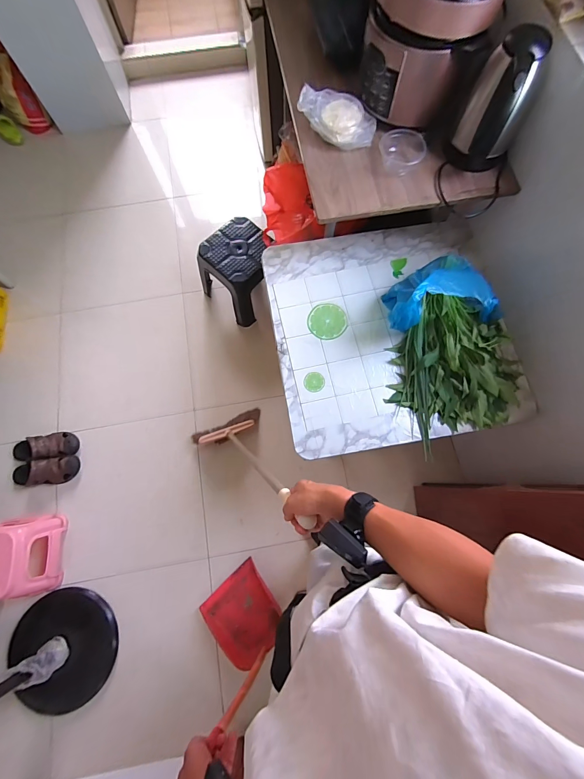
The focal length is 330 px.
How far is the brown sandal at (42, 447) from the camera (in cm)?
136.0
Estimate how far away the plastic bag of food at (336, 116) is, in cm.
82.7
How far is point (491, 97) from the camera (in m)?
0.656
